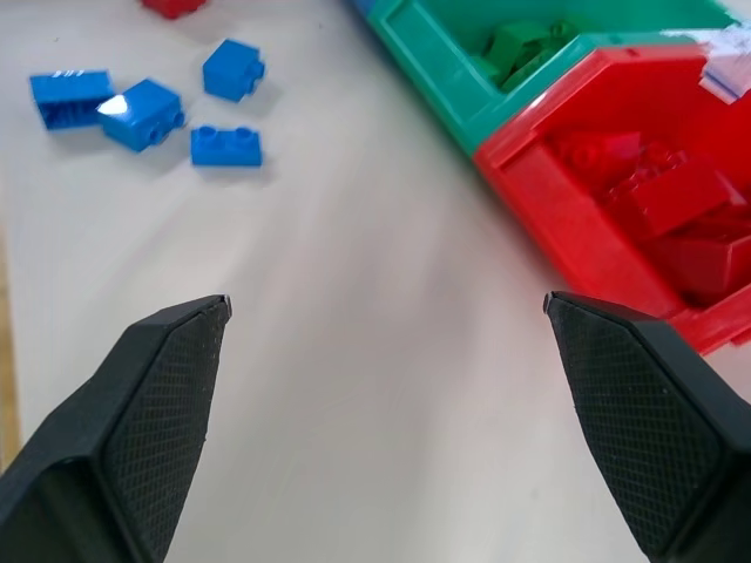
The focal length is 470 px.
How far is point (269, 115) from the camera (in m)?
0.249
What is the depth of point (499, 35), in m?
0.292
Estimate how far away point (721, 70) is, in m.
0.236
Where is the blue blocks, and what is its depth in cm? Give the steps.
Position in the image: (228, 147)
Endpoints: (190, 145), (260, 147)
Size in pixels = sqrt((260 - 190)**2 + (147 - 145)**2) = 70 px
True size ~ 3.1 cm
Distance = focal length * true size / size in pixels = 470 * 3.1 / 70 = 20.8 cm
